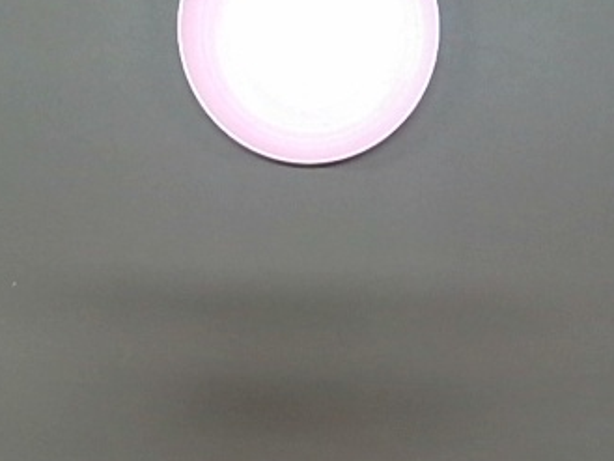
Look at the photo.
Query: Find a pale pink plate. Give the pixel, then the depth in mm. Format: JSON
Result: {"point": [308, 27], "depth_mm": 567}
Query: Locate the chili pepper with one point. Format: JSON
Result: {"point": null}
